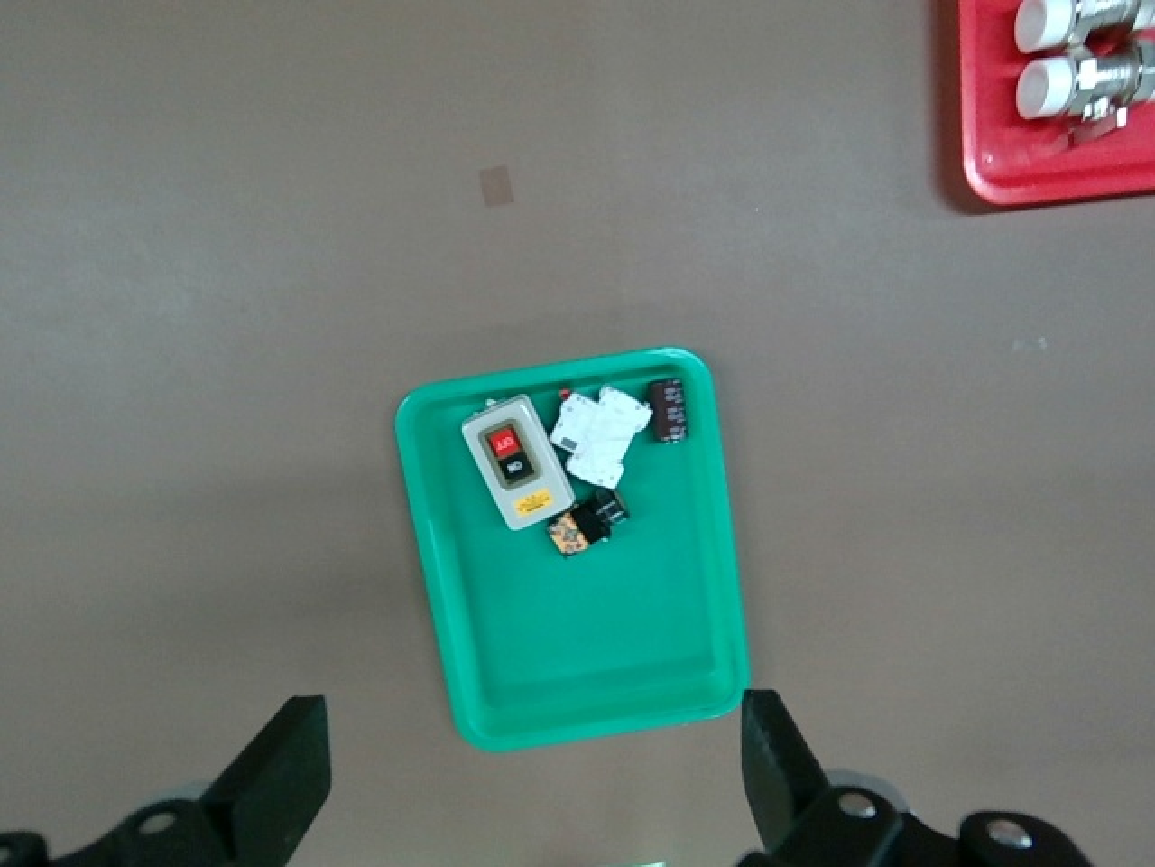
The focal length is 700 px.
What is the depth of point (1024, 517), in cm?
62.8
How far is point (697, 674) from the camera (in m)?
0.641
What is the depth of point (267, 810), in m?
0.121
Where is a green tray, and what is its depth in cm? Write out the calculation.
Position in the image: (596, 671)
Edges: (547, 366), (604, 734)
Span in pixels = √((604 - 547)² + (734 - 366)²) = 372 px
Real span ≈ 32.9 cm
Depth = focal length × real span / span in pixels = 700 × 32.9 / 372 = 61.9 cm
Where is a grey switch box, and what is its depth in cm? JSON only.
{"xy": [509, 463], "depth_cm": 55.4}
